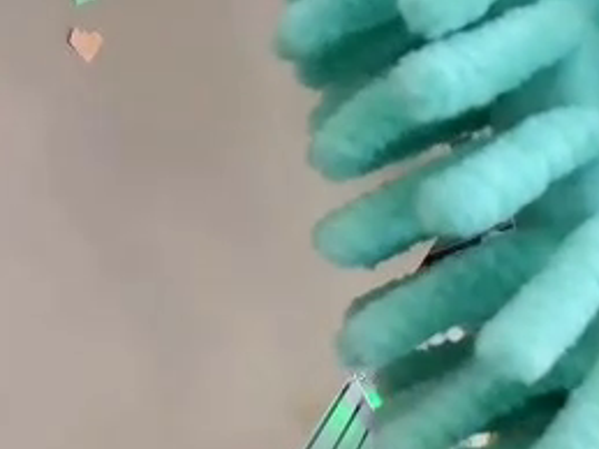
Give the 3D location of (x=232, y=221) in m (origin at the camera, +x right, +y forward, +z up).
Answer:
(-0.052, 0.639, 0.002)

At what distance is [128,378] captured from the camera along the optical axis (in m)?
0.49

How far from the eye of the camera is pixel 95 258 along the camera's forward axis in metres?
0.50

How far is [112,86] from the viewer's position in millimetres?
558

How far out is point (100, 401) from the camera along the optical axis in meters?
0.46

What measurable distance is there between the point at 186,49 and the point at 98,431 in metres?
0.32

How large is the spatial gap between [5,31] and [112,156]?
107 mm

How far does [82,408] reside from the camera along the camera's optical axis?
0.45 metres

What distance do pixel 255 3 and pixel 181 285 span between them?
33.5 centimetres

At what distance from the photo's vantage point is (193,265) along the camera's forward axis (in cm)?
58.1

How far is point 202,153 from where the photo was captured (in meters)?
0.63

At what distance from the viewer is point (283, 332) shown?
649mm

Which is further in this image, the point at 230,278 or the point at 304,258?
the point at 304,258

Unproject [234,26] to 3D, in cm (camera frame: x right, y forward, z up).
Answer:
(-6.1, 73.6, 17.5)

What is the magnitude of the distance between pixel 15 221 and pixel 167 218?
0.14 meters

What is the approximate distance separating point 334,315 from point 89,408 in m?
0.31

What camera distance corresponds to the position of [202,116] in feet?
2.12

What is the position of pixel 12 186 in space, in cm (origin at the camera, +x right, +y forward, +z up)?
(-16.2, 45.4, 1.9)

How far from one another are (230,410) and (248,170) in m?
0.21
